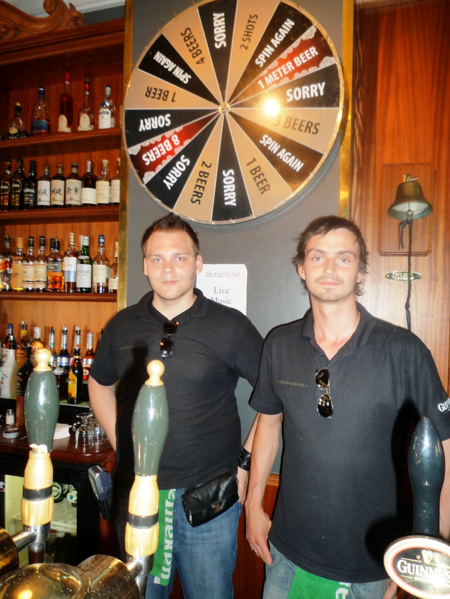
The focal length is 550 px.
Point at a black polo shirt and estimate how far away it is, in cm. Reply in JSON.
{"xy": [186, 384], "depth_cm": 168.7}
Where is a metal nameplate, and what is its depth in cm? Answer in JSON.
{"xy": [402, 276], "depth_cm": 194.2}
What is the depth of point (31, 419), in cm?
89.2
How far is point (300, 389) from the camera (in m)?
1.535
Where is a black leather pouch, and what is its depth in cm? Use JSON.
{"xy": [210, 499], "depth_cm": 161.6}
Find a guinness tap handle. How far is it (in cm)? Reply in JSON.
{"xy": [426, 476], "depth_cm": 78.2}
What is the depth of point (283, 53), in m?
1.909
